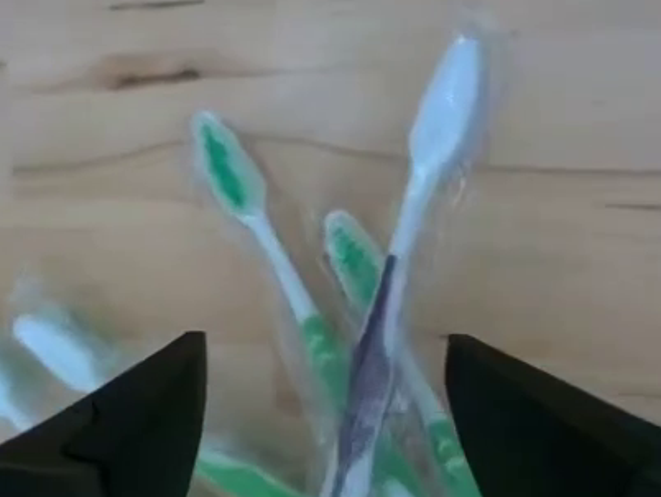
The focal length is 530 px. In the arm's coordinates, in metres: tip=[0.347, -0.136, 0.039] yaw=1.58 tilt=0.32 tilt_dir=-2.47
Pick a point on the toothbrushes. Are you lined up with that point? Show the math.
Toothbrushes: at (375, 344)
Where the gripper would land: (346, 306)
Gap right in the picture ≈ 0.009 m
Gap up in the picture ≈ -0.012 m
Picture right, in the arm's axes = (cos(yaw), sin(yaw)) = (cos(1.58), sin(1.58)) = (-0.009, 1.000)
Picture up, in the arm's axes = (-sin(yaw), cos(yaw)) = (-1.000, -0.009)
Move = gap right × picture right + gap up × picture up = 0.009 × (-0.009, 1.000) + (-0.012) × (-1.000, -0.009) = (0.012, 0.009) m
New position = tip + move = (0.347, -0.136) + (0.012, 0.009) = (0.359, -0.127) m
Length of the move = √(0.012² + 0.009²) = 0.015 m
Lined up (within 0.02 m)? 0.015 < 0.02, so yes
